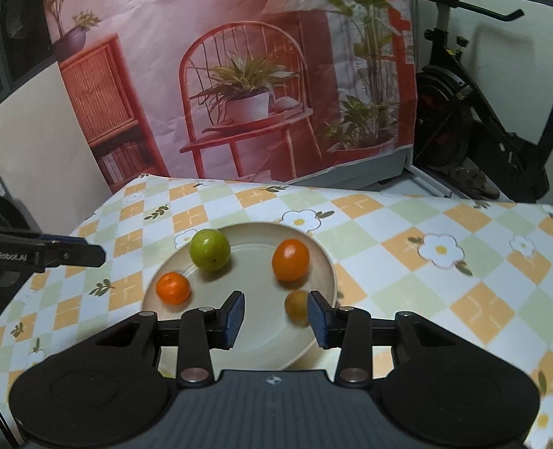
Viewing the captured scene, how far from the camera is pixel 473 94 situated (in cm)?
76.1

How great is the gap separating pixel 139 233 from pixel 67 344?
21.8cm

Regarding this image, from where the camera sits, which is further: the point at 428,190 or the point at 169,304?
the point at 428,190

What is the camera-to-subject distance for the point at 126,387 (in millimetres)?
45

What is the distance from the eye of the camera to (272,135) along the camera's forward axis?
0.890m

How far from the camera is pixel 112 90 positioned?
2.026 ft

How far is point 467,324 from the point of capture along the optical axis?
188 millimetres

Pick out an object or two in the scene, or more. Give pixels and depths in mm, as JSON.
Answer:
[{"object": "green fruit", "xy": [209, 249], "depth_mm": 282}, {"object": "round orange fruit", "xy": [173, 288], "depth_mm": 258}, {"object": "oval orange fruit", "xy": [290, 259], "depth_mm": 258}, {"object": "small brownish fruit", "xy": [297, 307], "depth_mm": 221}, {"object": "cream plate", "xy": [322, 266], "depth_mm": 257}]

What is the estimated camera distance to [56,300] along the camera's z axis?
12.17 inches

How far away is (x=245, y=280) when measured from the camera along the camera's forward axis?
0.283m

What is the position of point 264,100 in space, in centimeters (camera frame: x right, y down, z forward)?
(-3.8, -40.1, 81.5)

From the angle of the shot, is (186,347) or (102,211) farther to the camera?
(102,211)

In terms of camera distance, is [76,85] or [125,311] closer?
[125,311]

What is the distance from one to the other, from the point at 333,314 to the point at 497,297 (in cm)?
22.2

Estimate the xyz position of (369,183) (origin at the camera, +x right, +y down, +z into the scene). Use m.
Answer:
(0.425, -0.186, 1.182)

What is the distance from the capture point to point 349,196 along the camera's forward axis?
0.382 m

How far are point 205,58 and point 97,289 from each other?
2.258ft

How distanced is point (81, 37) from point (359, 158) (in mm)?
1104
